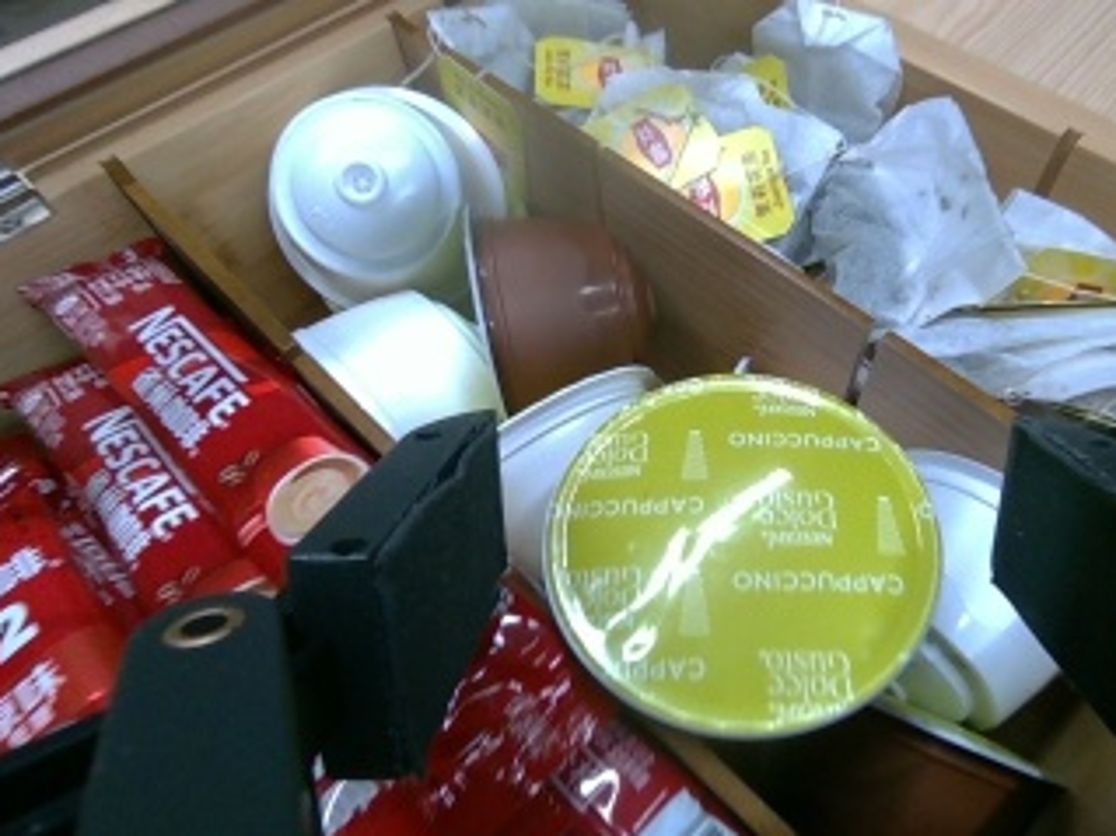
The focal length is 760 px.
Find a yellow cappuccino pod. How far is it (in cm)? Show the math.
Position in the image: (743, 561)
Opposite edges: (547, 556), (939, 556)
Size in pixels = 939 - 547 = 392 px
Real size ≈ 5.1 cm
Depth = focal length × real size / size in pixels = 760 × 5.1 / 392 = 9.9 cm
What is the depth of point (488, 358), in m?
0.143
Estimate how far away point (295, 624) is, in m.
0.061
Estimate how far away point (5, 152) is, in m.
0.141
